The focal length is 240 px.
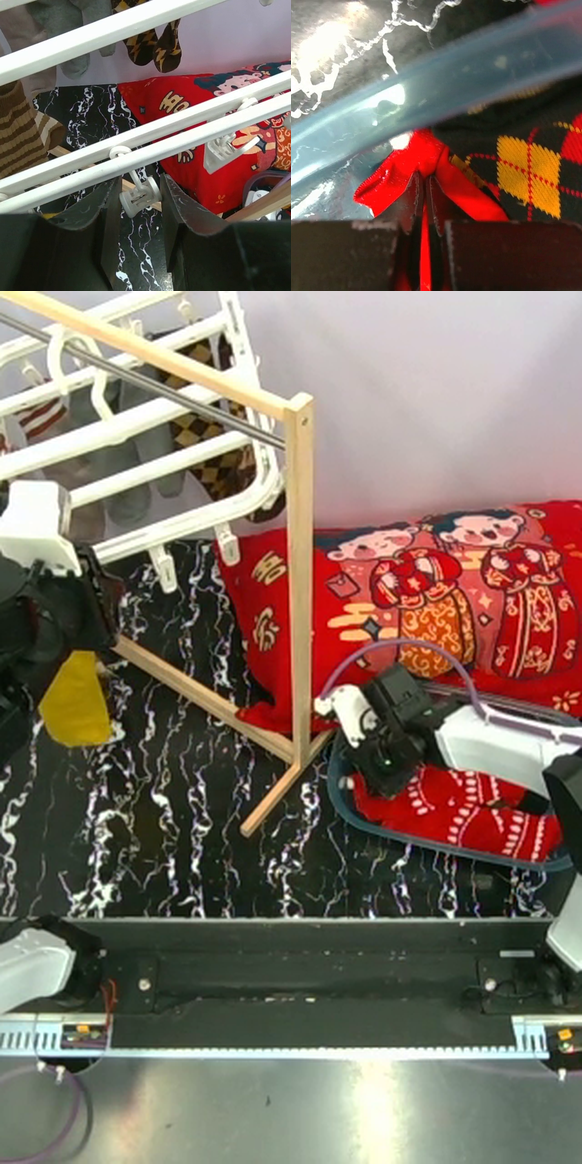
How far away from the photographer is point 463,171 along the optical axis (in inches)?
5.40

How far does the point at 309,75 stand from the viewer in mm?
131

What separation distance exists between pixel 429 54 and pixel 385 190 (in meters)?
0.082

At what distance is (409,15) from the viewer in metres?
0.118

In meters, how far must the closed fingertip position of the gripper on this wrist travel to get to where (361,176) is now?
0.042

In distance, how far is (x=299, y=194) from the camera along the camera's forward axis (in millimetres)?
162

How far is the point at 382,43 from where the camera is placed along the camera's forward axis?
12.4 cm

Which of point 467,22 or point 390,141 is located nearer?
point 467,22

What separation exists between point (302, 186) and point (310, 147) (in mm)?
34

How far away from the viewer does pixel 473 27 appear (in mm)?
120

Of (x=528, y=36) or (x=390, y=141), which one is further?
(x=390, y=141)

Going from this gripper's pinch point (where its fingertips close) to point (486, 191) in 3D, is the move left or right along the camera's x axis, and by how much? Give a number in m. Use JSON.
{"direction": "right", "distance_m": 0.035}

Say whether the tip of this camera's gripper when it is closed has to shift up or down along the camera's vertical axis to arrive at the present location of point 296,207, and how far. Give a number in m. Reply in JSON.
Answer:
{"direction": "down", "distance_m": 0.023}

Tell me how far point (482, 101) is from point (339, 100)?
0.081m

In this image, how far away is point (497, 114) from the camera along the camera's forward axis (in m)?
0.126

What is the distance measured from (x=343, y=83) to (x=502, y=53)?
0.087m

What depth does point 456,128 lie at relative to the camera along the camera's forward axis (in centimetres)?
13.1

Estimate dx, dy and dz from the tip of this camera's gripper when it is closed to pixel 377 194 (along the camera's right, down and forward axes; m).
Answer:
(-0.028, 0.009, -0.006)

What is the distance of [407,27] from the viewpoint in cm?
12.1

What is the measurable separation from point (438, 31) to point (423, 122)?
0.047m

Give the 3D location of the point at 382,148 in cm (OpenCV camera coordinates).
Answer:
(-3.3, 0.2, 14.4)

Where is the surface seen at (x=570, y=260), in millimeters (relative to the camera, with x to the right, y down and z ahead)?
(17, 15, 31)

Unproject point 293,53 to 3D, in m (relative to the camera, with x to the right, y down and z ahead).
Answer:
(-0.079, -0.051, 0.127)

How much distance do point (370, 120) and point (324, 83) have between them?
0.034 meters
